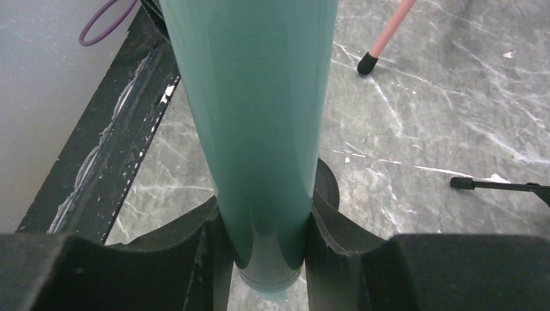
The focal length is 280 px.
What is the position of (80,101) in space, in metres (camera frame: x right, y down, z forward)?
(-0.293, -0.078, 0.410)

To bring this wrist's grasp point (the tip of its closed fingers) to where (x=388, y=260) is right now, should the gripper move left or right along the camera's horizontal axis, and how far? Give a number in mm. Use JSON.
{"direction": "right", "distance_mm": 19}

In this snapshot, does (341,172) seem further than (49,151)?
No

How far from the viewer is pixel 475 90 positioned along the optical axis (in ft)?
1.15

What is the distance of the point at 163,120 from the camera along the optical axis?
0.39 meters

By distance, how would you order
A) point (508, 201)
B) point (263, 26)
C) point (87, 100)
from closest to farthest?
point (263, 26), point (508, 201), point (87, 100)

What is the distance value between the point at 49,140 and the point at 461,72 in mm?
566

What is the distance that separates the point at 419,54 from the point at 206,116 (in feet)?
1.30

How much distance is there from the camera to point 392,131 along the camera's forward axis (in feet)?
1.12

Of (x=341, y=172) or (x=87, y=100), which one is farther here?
(x=87, y=100)

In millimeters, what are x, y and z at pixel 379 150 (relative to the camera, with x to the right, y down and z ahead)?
(118, -4, 334)

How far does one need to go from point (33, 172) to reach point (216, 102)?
444mm

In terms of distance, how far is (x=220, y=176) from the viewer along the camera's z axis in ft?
0.27

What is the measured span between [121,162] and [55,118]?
0.14 m

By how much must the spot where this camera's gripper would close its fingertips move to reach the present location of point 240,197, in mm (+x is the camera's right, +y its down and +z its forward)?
(-6, -6, -66)

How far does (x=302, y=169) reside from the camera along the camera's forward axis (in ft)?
0.26

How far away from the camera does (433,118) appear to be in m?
0.34

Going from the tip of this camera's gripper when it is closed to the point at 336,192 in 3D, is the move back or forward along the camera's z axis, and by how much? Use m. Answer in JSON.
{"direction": "forward", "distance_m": 0.169}

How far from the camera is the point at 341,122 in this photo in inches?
13.93

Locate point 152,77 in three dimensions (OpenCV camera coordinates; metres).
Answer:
(-0.188, -0.114, 0.414)

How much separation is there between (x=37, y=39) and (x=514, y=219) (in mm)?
733

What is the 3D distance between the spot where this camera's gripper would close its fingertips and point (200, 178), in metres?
0.22

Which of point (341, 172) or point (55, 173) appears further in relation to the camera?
point (55, 173)

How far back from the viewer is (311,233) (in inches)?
3.42

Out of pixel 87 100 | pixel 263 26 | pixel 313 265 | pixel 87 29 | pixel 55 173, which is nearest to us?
pixel 263 26

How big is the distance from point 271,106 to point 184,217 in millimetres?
57

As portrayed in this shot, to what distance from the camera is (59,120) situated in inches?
15.82
